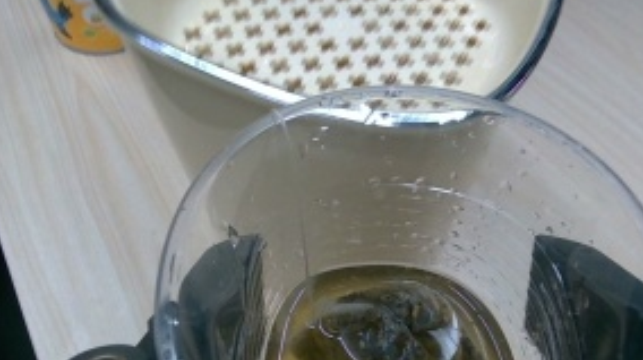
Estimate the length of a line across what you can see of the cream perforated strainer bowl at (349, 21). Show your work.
True span ≈ 11.5 cm
Opposite edges: (143, 70), (530, 70)
Span in pixels = 530 - 143 = 387 px
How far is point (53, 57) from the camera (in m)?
0.32
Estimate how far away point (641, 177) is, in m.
0.30
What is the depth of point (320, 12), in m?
0.19
